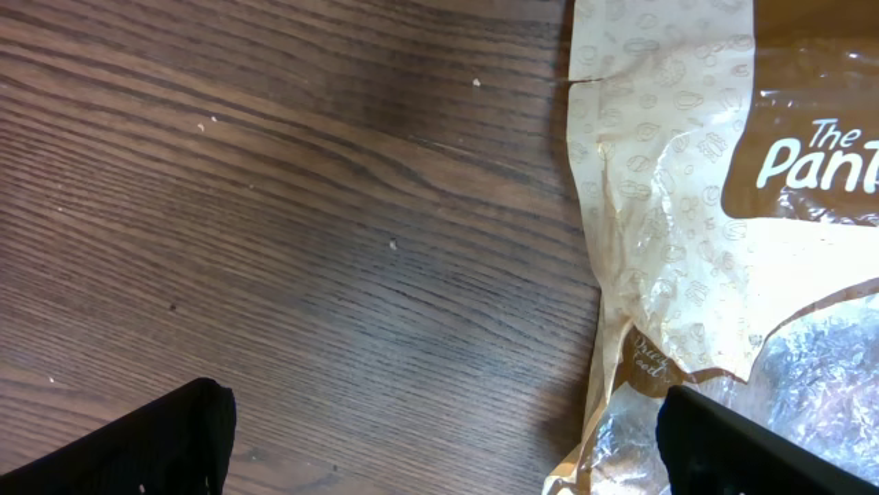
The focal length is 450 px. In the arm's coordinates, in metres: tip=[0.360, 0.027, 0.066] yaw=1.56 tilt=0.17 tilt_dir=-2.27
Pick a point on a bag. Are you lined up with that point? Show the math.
Bag: pixel (724, 98)
Going straight down, the gripper lands at: (465, 273)
Gap right in the image ≈ 0.065 m
Gap up in the image ≈ 0.063 m
Image right, in the arm's axes = (cos(yaw), sin(yaw)) = (cos(1.56), sin(1.56)) = (0.011, 1.000)
Image up, in the arm's axes = (-sin(yaw), cos(yaw)) = (-1.000, 0.011)
Move = gap right · image right + gap up · image up = 0.065 · (0.011, 1.000) + 0.063 · (-1.000, 0.011) = (-0.062, 0.066) m
New position = tip + move = (0.360, 0.027) + (-0.062, 0.066) = (0.298, 0.093) m
Length of the move = √((-0.062)² + 0.066²) = 0.091 m
Lined up (within 0.02 m)? 0.091 ≥ 0.02, so no
